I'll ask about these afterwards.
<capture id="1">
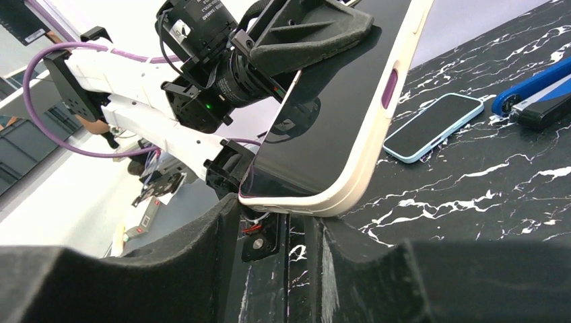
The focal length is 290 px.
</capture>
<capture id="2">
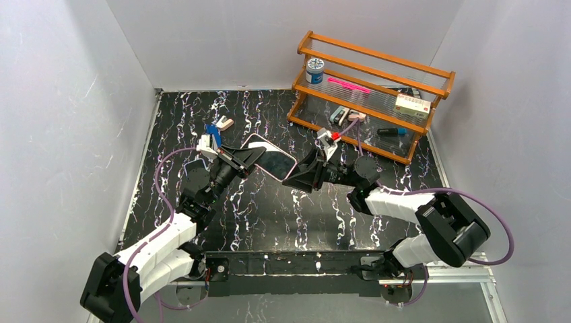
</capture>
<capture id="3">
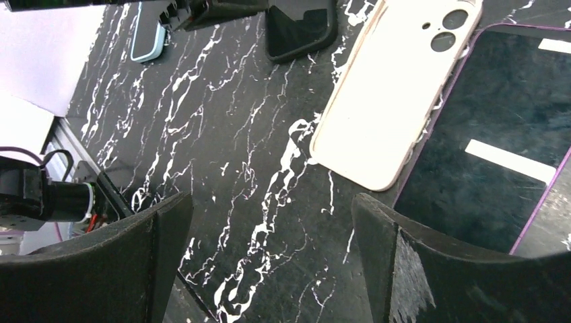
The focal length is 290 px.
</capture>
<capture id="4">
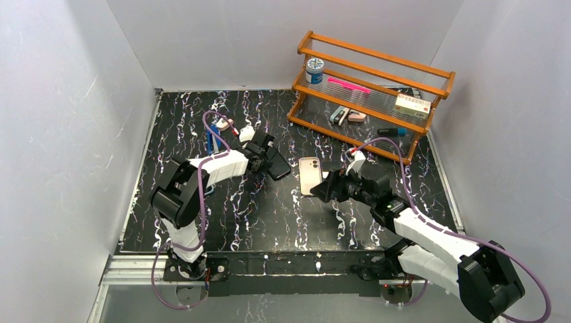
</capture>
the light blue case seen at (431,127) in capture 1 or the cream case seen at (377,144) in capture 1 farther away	The light blue case.
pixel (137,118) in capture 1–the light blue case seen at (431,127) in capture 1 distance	46.1 cm.
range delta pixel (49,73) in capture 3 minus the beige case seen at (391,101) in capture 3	36.8 cm.
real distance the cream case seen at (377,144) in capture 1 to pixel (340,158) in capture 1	1.4 cm.
